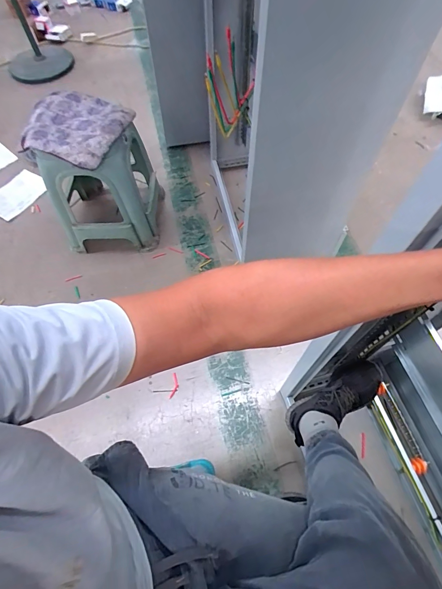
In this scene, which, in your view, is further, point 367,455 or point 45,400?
point 367,455

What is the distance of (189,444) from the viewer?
1062 mm

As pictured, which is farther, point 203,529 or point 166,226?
point 166,226

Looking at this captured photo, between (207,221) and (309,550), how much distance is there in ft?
4.146

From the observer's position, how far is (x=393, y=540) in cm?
39.4

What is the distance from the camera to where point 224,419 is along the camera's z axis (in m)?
1.093

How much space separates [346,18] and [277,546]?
1.051 metres

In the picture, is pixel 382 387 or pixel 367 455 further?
pixel 367 455

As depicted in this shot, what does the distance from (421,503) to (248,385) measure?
0.558 meters

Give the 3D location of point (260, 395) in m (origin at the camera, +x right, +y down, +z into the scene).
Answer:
(0.134, 0.346, 1.120)

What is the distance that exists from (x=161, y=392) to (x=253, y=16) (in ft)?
4.359

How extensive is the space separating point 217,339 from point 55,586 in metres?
0.225

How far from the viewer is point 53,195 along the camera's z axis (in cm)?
130.4

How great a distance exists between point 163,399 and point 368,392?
65.9cm

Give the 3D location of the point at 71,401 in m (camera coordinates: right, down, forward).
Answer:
(-0.120, 0.086, 0.263)

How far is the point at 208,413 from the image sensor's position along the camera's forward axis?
43.41 inches

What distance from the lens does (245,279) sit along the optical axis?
12.46 inches

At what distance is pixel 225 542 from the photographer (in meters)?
0.459

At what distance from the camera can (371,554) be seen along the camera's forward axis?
1.283 feet

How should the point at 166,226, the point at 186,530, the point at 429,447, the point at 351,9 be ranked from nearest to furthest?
the point at 186,530
the point at 351,9
the point at 429,447
the point at 166,226

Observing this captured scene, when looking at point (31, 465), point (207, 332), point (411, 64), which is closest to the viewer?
point (31, 465)

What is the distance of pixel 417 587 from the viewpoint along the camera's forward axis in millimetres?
341

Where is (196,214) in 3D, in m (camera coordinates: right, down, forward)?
(-0.113, -0.369, 1.519)
